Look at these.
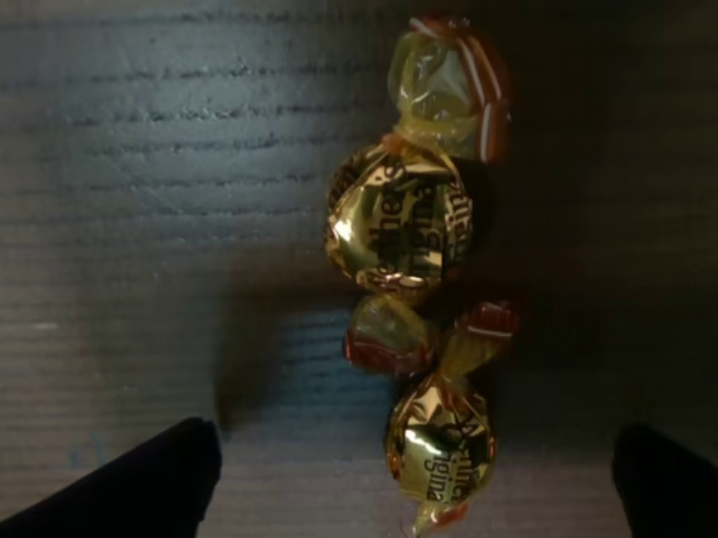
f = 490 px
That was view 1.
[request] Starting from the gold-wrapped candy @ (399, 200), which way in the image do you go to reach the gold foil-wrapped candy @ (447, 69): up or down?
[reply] up
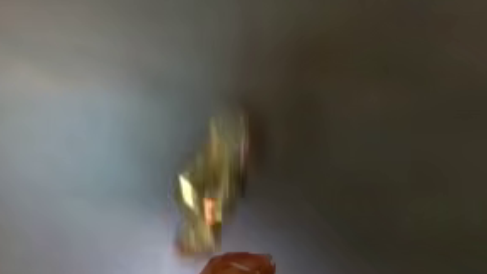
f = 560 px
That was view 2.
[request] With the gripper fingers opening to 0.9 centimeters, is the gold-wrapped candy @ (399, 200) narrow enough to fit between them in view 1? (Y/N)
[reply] N
